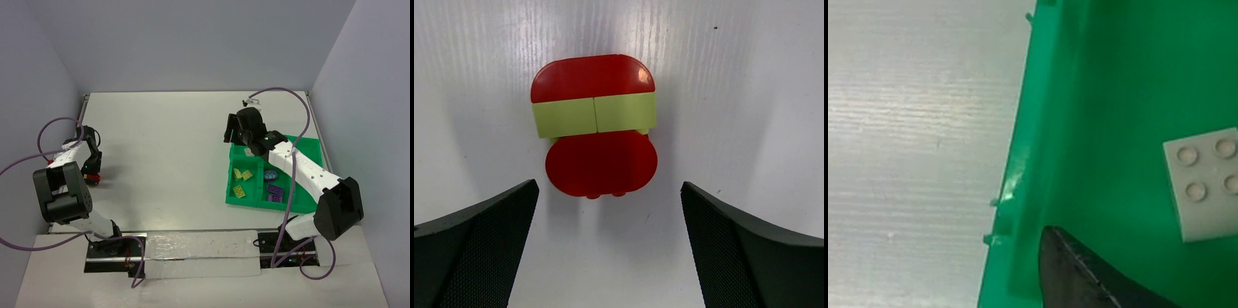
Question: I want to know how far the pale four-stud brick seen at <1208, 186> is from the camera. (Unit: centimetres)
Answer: approximately 27.2 centimetres

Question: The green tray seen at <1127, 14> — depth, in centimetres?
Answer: approximately 30.1 centimetres

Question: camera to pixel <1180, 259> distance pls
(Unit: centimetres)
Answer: approximately 29.3 centimetres

